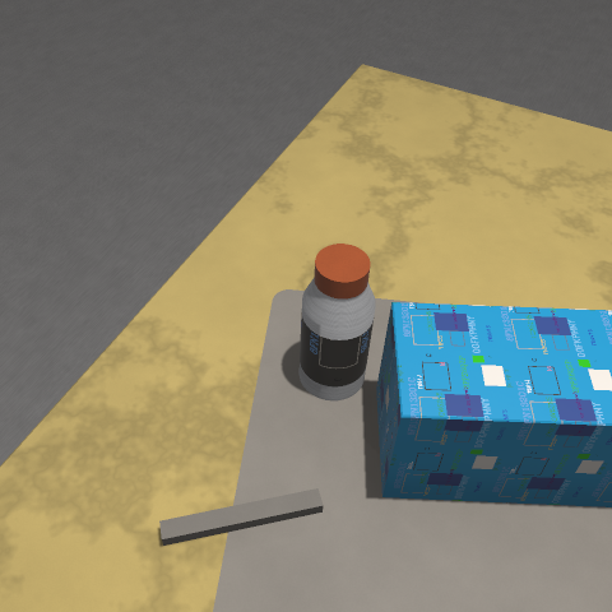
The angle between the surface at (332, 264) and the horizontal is 0°.
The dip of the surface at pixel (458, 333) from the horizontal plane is 0°.
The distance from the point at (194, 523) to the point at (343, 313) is 13.9 centimetres.
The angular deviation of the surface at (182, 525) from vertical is 90°.
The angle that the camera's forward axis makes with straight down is 42°.
